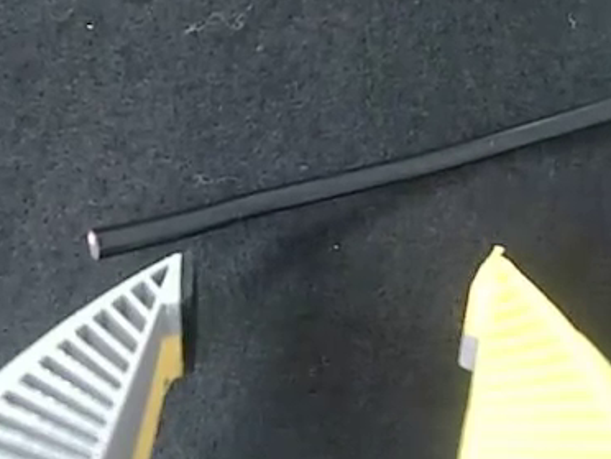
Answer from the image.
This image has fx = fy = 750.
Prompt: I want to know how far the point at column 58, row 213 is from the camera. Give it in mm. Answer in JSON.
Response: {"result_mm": 158}

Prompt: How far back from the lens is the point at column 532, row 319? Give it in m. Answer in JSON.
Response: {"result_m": 0.122}

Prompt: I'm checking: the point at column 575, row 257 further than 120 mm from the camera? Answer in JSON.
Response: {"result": true}

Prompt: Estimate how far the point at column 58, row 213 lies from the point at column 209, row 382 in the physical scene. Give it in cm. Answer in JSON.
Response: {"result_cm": 4.8}

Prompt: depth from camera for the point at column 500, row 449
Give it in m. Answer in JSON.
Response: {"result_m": 0.098}

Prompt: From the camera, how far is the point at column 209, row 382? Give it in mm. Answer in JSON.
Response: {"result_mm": 158}

